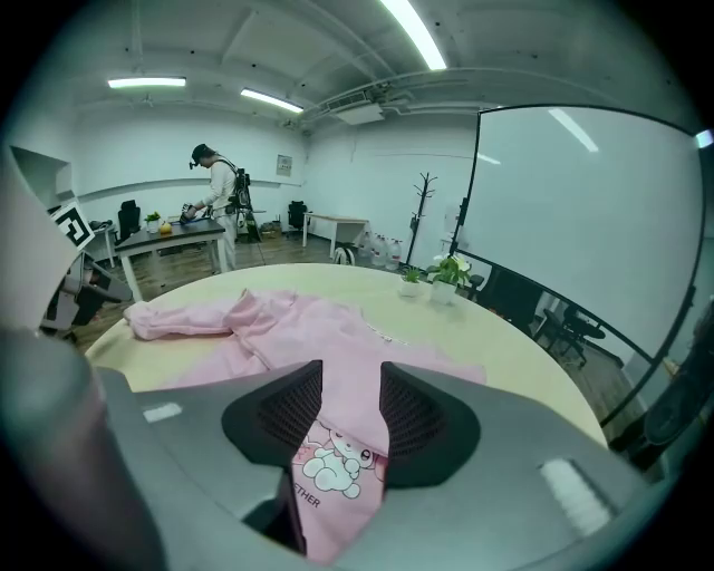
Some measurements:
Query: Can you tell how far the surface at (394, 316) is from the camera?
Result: about 0.374 meters
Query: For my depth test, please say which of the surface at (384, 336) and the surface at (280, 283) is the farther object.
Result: the surface at (280, 283)
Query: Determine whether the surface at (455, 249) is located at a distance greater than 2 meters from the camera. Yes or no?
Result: no
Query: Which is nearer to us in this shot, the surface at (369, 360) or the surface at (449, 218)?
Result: the surface at (369, 360)
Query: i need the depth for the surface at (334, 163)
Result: about 3.633 meters
